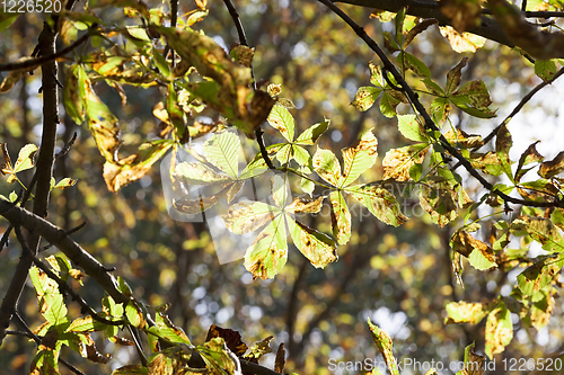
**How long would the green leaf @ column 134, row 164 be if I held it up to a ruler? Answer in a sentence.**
The length of the green leaf @ column 134, row 164 is about 11.1 cm.

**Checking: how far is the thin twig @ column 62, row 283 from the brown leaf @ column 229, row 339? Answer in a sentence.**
The brown leaf @ column 229, row 339 lies at a distance from the thin twig @ column 62, row 283 of about 34.4 cm.

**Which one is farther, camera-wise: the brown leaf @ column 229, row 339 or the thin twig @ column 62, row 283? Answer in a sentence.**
Of the pair the brown leaf @ column 229, row 339 and the thin twig @ column 62, row 283, the one farther out is the brown leaf.

